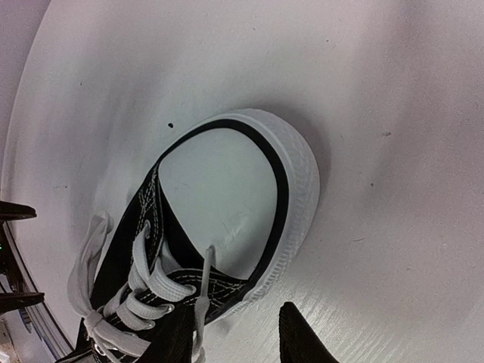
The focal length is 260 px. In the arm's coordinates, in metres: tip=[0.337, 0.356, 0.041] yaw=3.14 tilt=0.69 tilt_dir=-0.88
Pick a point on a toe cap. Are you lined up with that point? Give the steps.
Toe cap: pixel (227, 189)
Where the gripper would land if lowered straight down: (255, 300)
Gap right in the image ≈ -0.004 m
Gap up in the image ≈ 0.048 m
Image right, in the arm's axes = (cos(yaw), sin(yaw)) = (cos(3.14), sin(3.14)) = (-1.000, 0.002)
Image up, in the arm's axes = (-sin(yaw), cos(yaw)) = (-0.002, -1.000)
Move = gap right × image right + gap up × image up = -0.004 × (-1.000, 0.002) + 0.048 × (-0.002, -1.000) = (0.004, -0.048) m
Target = tip + move = (0.337, 0.356) + (0.004, -0.048) = (0.341, 0.308) m
Length of the move = √(0.004² + (-0.048)²) = 0.048 m
Lined up (within 0.02 m)? 0.048 ≥ 0.02, so no
